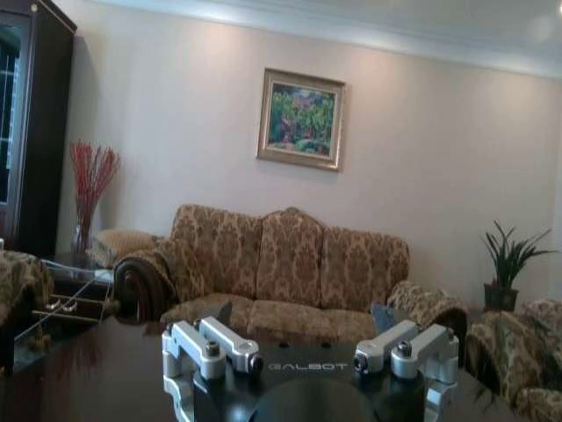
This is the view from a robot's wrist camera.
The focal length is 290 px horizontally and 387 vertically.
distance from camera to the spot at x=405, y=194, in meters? 2.82 m
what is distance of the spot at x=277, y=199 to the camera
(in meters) 2.77 m
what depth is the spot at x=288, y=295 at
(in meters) 2.36 m
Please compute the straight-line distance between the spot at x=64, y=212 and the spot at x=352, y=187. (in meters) 2.76 m
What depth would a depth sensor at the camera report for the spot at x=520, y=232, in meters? 2.86 m
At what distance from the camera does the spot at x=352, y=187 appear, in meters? 2.80 m
